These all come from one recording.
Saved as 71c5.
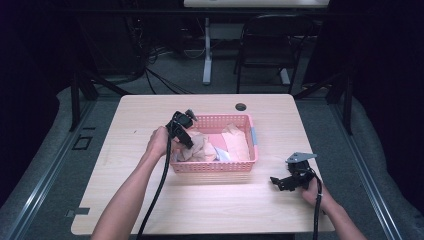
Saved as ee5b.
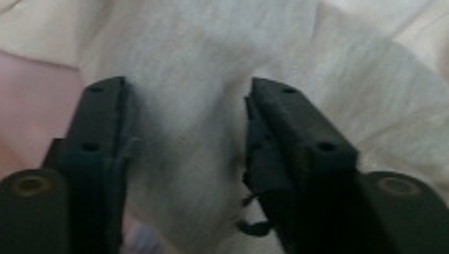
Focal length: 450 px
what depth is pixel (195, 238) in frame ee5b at ~3.8 inches.
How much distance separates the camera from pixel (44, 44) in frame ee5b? ~5.7 inches.
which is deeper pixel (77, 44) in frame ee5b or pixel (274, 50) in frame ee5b Pixel (77, 44) in frame ee5b.
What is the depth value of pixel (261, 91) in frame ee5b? ~3.8 inches.
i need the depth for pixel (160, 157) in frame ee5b ~3.8 inches.
